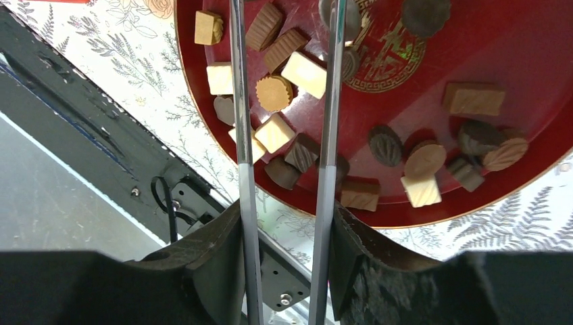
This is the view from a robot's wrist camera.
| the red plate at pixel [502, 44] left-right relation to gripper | right |
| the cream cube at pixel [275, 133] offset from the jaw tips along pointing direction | 10 cm |
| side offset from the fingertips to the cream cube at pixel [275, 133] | 1 cm to the left |
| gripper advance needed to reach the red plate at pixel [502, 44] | 11 cm |
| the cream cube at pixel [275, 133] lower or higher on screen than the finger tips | higher |
